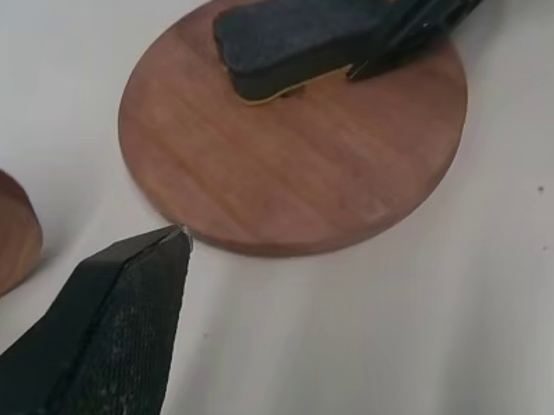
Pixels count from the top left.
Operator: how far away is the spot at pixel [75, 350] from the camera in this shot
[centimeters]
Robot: About 6.6 centimeters.
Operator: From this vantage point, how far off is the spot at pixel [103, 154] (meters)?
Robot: It's about 0.237 meters away.
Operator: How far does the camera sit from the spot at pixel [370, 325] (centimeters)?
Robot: Somewhere near 17.9 centimeters.
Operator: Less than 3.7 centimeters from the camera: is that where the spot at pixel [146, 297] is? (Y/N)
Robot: N
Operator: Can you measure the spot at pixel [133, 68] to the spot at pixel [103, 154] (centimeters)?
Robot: Close to 4.1 centimeters.
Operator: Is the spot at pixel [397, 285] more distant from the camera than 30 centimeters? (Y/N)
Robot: N
